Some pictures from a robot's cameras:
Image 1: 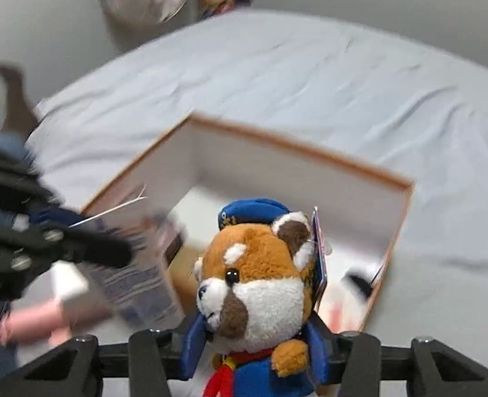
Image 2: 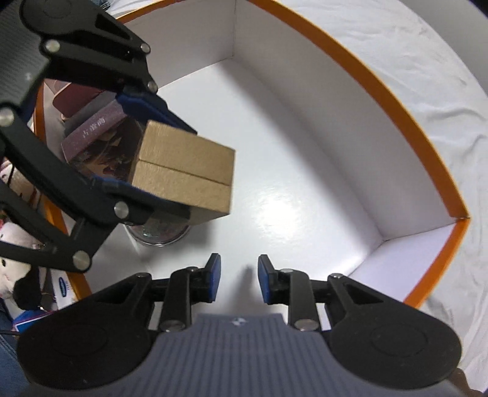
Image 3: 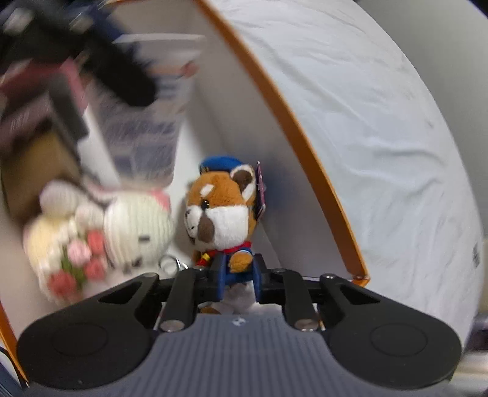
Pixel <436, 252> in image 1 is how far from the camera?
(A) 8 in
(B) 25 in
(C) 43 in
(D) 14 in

D

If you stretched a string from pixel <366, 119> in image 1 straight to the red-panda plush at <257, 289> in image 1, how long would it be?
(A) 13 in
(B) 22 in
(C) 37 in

B

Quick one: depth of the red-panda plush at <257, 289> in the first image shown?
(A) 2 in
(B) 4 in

B

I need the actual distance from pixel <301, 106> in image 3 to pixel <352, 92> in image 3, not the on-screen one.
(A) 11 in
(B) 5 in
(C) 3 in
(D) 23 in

B

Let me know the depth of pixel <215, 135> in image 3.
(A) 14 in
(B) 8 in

B

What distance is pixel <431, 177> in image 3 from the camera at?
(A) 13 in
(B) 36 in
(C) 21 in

A

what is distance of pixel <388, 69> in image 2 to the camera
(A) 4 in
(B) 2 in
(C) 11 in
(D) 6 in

C

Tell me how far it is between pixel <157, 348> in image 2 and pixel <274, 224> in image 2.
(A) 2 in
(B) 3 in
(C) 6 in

C

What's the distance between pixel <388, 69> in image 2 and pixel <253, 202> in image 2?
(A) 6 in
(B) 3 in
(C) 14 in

C

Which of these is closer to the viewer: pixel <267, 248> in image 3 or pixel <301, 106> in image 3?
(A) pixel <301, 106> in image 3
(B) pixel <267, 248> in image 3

B

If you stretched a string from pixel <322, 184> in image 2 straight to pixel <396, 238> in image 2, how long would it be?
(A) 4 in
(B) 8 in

A

